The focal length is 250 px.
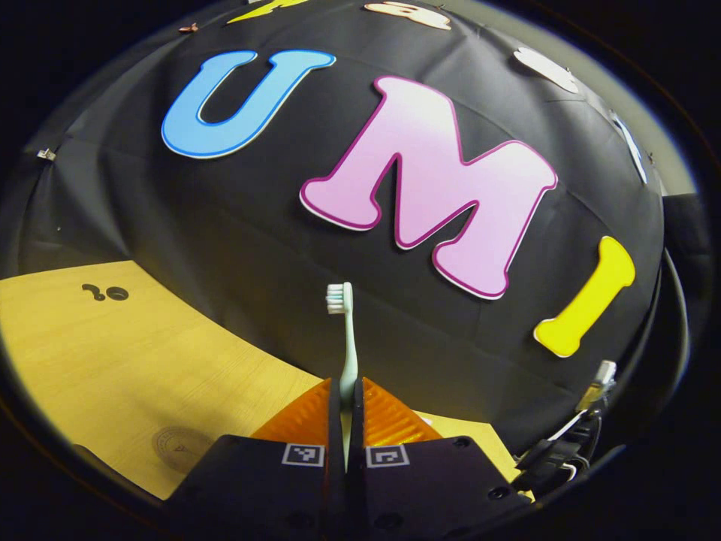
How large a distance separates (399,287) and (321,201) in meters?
0.185

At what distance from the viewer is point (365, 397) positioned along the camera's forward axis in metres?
0.109

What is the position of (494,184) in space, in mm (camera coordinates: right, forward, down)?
(210, 311, -152)

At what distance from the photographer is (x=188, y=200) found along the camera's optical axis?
0.343 metres

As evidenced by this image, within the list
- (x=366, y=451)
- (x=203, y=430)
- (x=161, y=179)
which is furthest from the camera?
(x=161, y=179)

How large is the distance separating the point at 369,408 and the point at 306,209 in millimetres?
305

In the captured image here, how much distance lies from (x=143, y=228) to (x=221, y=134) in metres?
0.316

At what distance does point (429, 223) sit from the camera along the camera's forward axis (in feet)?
1.081

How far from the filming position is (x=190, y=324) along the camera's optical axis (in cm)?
41.1

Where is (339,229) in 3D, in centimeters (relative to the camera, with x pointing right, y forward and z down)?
(-2.9, 34.0, -6.7)

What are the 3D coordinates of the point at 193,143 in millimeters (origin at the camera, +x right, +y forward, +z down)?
(-291, 291, -260)

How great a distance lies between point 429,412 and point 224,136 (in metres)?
0.768

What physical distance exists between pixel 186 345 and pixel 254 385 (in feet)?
0.517

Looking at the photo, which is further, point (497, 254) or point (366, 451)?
point (497, 254)

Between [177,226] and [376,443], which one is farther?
[177,226]

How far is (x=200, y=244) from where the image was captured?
1.246 ft

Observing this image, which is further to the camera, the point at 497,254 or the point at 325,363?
the point at 325,363

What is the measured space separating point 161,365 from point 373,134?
52.9 centimetres

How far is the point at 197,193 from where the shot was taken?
13.24 inches

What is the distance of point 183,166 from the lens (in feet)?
1.025

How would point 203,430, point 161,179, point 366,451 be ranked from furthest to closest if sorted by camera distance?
point 161,179 > point 203,430 > point 366,451

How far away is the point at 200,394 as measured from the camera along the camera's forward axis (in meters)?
0.265

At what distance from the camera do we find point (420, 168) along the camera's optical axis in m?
0.309
